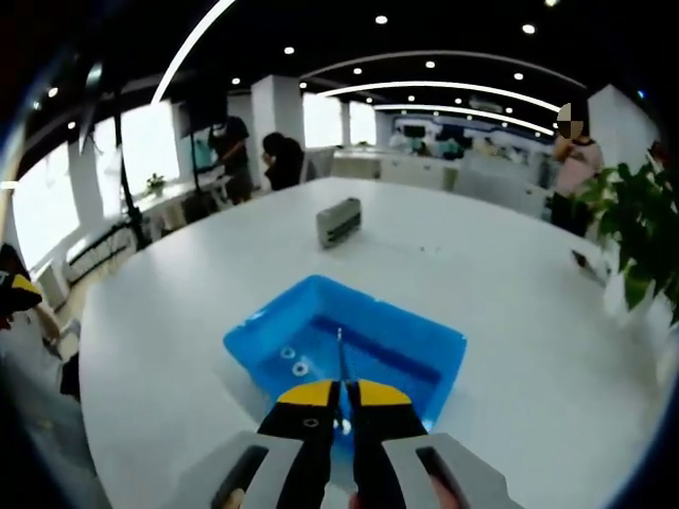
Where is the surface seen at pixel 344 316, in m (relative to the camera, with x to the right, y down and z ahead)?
(0.001, 0.050, 0.232)

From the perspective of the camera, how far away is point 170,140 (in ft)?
8.844

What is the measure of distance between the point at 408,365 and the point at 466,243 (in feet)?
1.097

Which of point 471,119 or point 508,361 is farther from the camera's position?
point 471,119

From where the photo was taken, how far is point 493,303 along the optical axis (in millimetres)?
263

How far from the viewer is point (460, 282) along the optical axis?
0.309 metres

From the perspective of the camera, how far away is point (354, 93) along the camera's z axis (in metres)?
4.582

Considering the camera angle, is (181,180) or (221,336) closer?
(221,336)

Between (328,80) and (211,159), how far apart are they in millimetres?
3992

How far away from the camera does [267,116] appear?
10.328 ft

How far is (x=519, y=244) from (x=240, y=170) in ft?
8.412

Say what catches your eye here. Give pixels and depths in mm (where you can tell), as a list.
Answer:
- tweezers (340,360)
- blue container (256,355): 192 mm

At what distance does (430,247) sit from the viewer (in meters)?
0.408

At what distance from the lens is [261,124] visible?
10.875ft

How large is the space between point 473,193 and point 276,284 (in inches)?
56.72

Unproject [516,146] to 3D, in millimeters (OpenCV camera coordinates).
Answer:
(3996, -2836, 3441)

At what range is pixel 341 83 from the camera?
3.820 metres

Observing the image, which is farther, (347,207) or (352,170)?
(352,170)
